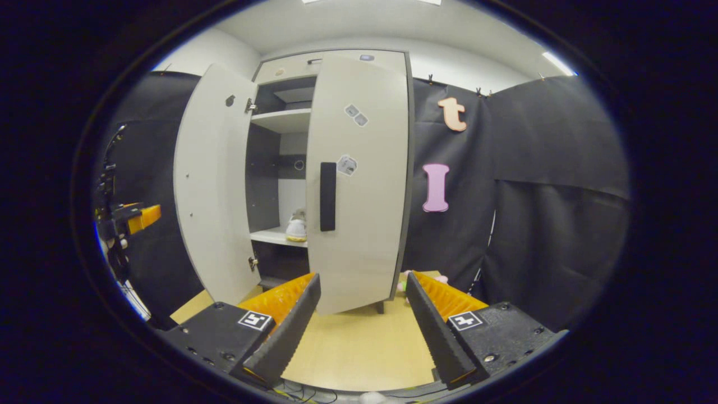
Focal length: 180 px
* **sensor-to-spot at (279, 136) distance:** 666mm
* **depth reading for the spot at (429, 244):** 1028mm
* **depth at the spot at (490, 154):** 890mm
* **the spot at (251, 223) camera depth:** 531mm
* **distance to the spot at (476, 184) minus distance to the spot at (314, 234):** 533mm
* **camera-to-spot at (292, 244) distance:** 517mm
